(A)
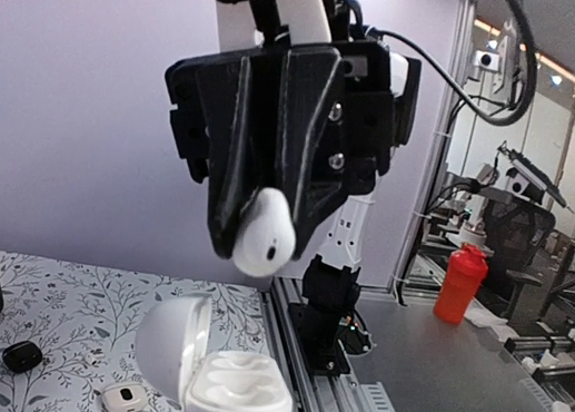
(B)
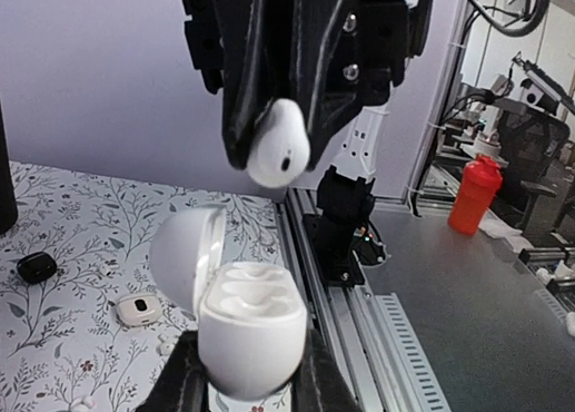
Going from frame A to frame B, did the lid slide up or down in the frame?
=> up
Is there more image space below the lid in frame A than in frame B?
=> no
